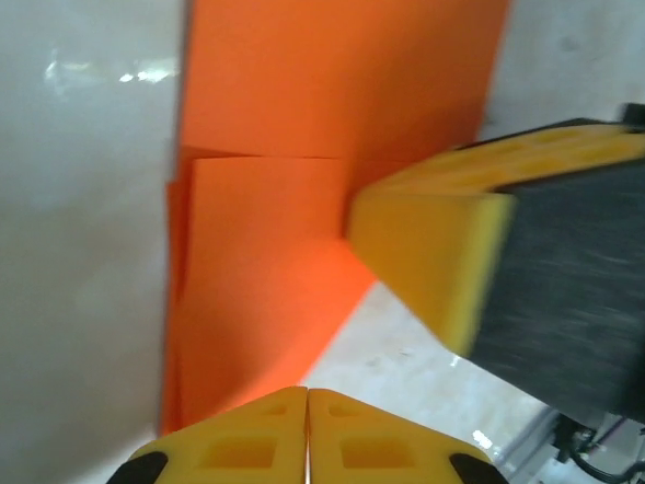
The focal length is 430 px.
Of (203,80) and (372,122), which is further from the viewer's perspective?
(372,122)

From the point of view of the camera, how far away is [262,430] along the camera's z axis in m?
0.070

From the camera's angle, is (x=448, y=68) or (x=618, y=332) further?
(x=448, y=68)

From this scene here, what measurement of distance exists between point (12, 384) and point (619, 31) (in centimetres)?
24.0

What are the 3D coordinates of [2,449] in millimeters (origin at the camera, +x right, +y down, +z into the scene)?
(-57, 37, 73)

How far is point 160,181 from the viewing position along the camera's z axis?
7.8 cm

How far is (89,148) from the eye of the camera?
0.225 feet

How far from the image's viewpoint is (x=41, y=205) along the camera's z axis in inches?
2.61

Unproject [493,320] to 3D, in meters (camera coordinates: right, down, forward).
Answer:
(0.032, 0.015, 0.083)

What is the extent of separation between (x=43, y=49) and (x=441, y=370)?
163 millimetres

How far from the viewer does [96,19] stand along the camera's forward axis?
0.064 meters

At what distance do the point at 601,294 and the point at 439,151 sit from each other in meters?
0.065

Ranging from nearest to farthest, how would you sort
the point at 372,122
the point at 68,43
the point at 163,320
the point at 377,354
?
the point at 68,43
the point at 163,320
the point at 372,122
the point at 377,354

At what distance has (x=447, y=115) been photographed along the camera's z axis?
127mm

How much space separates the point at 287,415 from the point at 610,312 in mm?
61

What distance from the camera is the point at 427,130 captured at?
123 mm

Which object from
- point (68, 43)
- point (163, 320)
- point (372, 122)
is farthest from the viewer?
point (372, 122)

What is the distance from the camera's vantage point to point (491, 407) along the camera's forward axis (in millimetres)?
222

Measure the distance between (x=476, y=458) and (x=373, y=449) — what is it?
0.055ft

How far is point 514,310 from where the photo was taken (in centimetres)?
8.1

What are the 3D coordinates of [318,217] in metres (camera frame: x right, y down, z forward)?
(-0.001, -0.006, 0.105)

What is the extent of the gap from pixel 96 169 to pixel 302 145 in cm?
4.3
